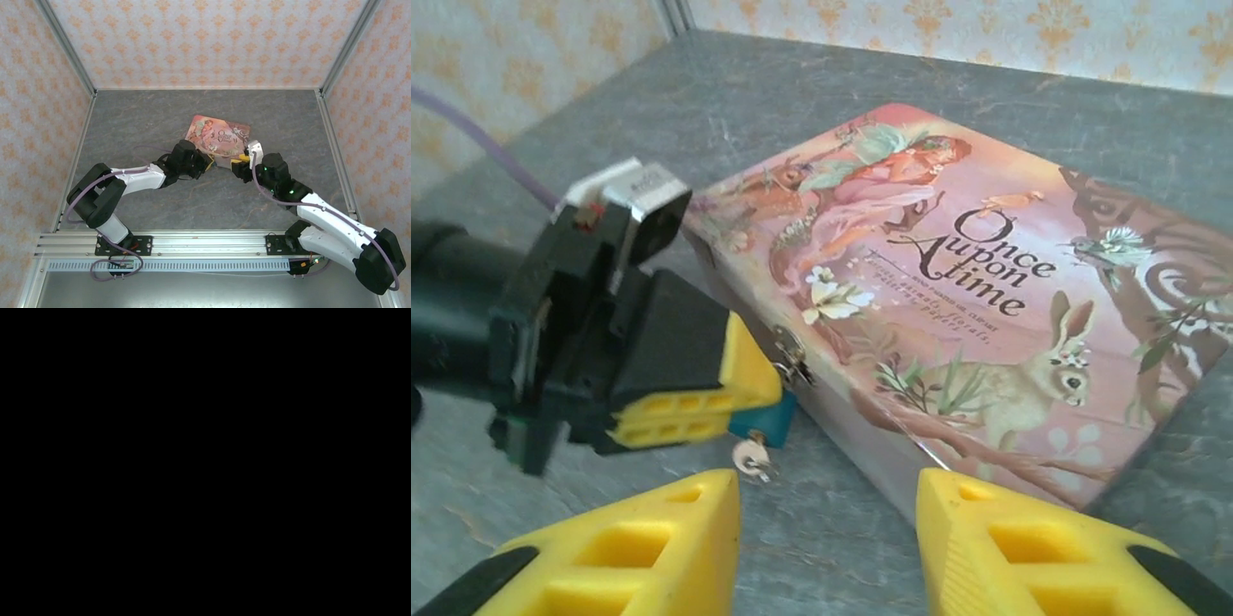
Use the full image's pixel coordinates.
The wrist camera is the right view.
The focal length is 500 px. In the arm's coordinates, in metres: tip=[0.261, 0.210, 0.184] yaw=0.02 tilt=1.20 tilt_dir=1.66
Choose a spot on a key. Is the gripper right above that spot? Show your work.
Key: pixel (751, 457)
Going straight down, the gripper lands at: (878, 595)
Error right in the image ≈ -0.052 m
Error up in the image ≈ 0.058 m
Image right, in the arm's axes = (cos(yaw), sin(yaw)) = (cos(0.02), sin(0.02)) = (1.000, 0.020)
Image up, in the arm's axes = (-sin(yaw), cos(yaw)) = (-0.020, 1.000)
Move = error right × image right + error up × image up = -0.052 × (1.000, 0.020) + 0.058 × (-0.020, 1.000) = (-0.053, 0.057) m
Target = tip + move = (0.261, 0.210) + (-0.053, 0.057) = (0.208, 0.267) m
Length of the move = √((-0.053)² + 0.057²) = 0.078 m
Lined up (within 0.02 m)? 0.078 ≥ 0.02, so no
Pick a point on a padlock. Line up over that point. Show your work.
Padlock: pixel (767, 421)
Going straight down, the gripper lands at: (878, 595)
Error right in the image ≈ -0.044 m
Error up in the image ≈ 0.069 m
Image right, in the arm's axes = (cos(yaw), sin(yaw)) = (cos(0.02), sin(0.02)) = (1.000, 0.020)
Image up, in the arm's axes = (-sin(yaw), cos(yaw)) = (-0.020, 1.000)
Move = error right × image right + error up × image up = -0.044 × (1.000, 0.020) + 0.069 × (-0.020, 1.000) = (-0.045, 0.068) m
Target = tip + move = (0.261, 0.210) + (-0.045, 0.068) = (0.216, 0.278) m
Length of the move = √((-0.045)² + 0.068²) = 0.082 m
Lined up before the move (within 0.02 m)? 0.082 ≥ 0.02, so no
